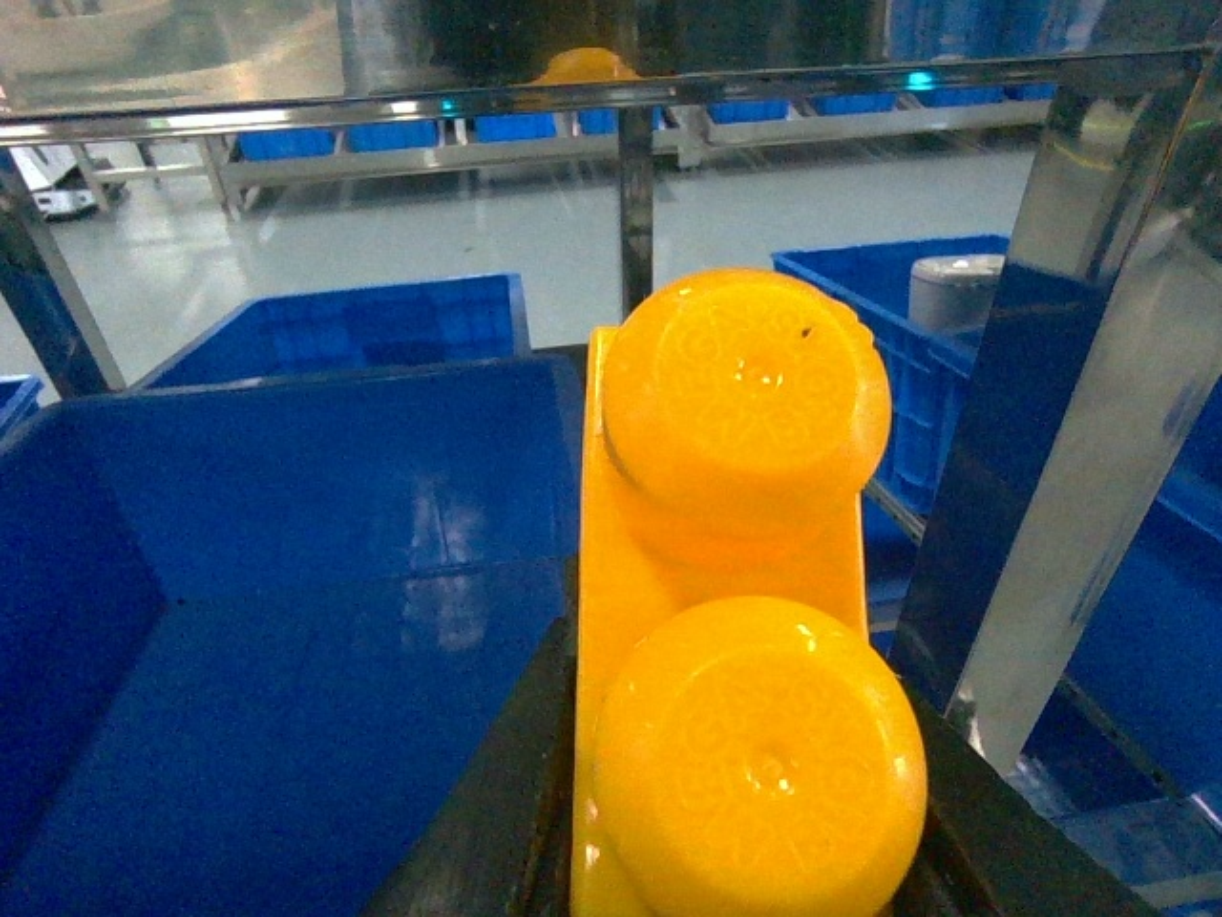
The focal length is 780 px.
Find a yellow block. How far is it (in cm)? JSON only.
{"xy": [753, 759], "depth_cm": 6.4}
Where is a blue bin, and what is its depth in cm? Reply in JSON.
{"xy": [468, 316], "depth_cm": 94.8}
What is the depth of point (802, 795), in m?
0.062
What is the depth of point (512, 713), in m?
0.074
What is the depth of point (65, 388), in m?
0.870
